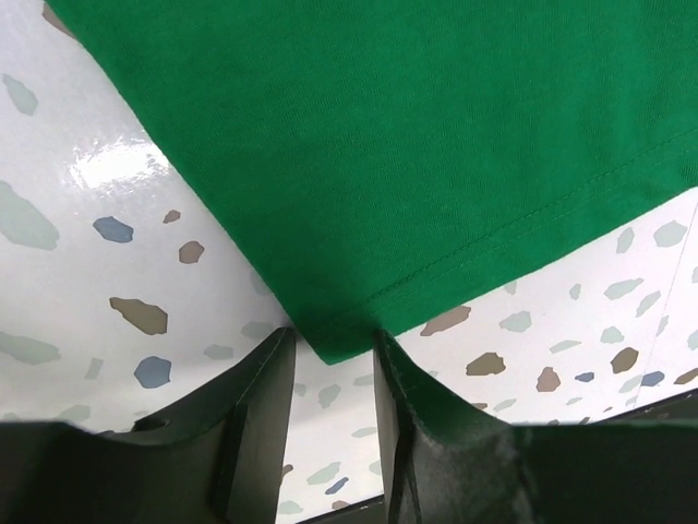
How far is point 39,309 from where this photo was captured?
0.125 metres

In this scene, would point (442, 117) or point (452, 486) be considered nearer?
point (452, 486)

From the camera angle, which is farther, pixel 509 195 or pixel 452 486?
pixel 509 195

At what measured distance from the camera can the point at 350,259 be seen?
137mm

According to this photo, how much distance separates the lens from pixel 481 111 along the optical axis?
0.119 m

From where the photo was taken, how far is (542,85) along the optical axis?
0.118 meters

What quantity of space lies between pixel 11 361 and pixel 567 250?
0.190m

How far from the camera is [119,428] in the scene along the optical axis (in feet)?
0.522

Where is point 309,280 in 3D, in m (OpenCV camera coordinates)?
(-0.015, 0.005, 0.139)

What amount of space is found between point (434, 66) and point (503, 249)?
0.067 m

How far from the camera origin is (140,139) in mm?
104

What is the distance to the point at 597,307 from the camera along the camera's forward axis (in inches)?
7.05

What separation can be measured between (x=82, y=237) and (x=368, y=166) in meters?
0.081

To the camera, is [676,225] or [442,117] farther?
[676,225]

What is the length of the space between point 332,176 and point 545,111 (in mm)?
65

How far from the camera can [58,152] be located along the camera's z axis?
0.102 meters

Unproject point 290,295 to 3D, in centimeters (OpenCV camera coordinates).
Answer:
(-2.2, 1.0, 14.1)
